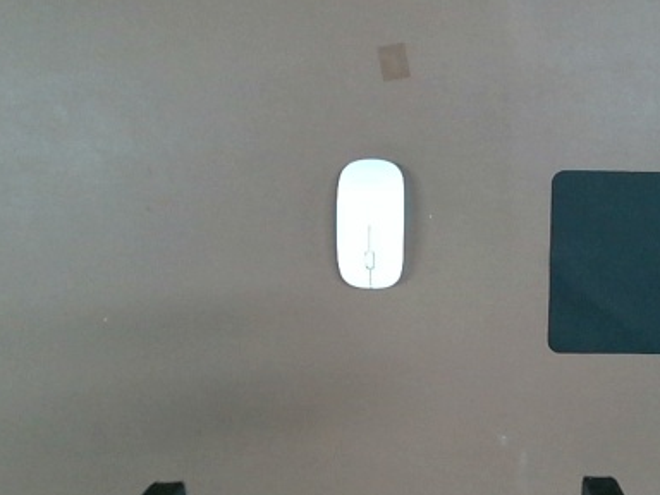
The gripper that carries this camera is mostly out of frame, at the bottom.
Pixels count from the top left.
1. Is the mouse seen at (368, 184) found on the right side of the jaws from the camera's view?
nope
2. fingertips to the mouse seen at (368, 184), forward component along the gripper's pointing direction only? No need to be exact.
Still 17 in.
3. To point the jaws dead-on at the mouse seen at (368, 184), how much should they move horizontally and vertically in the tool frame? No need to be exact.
Shift 2 in left and 3 in up.
